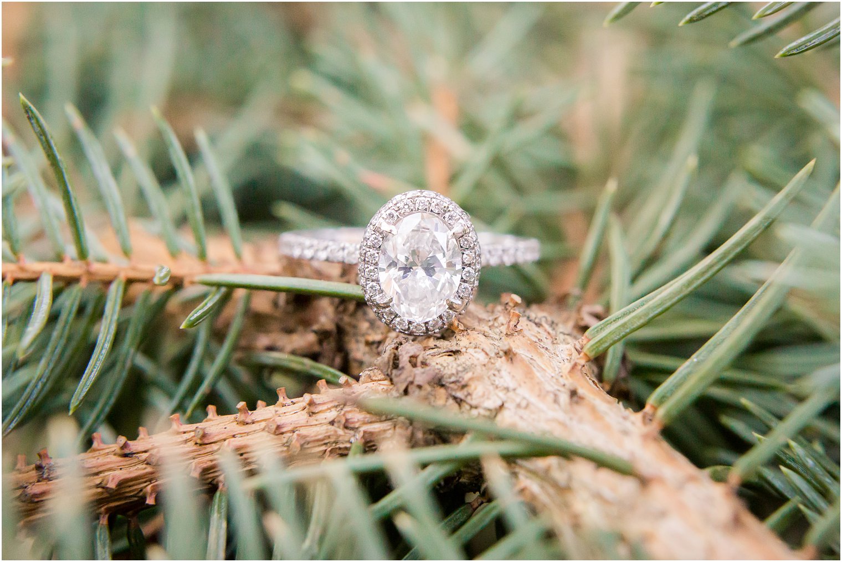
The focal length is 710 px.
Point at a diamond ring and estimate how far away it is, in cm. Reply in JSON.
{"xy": [414, 258], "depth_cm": 5.5}
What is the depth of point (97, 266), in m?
0.055
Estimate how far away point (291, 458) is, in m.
0.044
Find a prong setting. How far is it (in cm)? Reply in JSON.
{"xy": [453, 234], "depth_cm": 5.5}
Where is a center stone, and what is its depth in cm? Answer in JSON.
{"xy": [420, 267], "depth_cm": 5.5}
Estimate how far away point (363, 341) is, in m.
0.055
